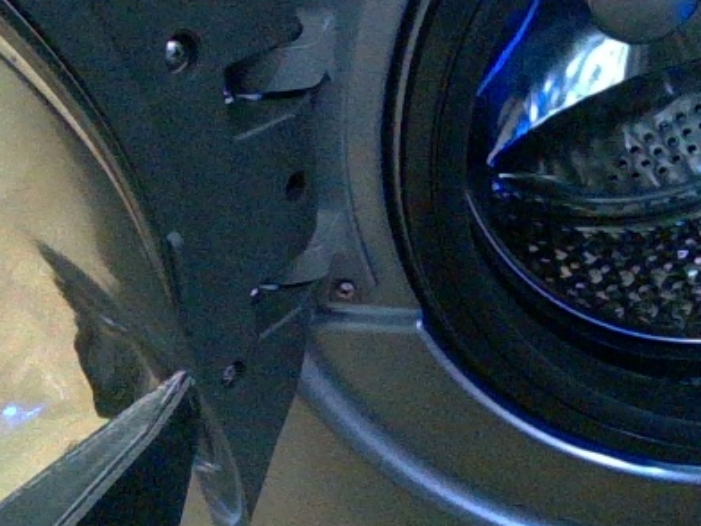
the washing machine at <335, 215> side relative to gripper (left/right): Left
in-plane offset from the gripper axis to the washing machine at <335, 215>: 1.8 inches left, 2.9 inches down
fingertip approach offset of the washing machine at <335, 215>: 8.5 inches
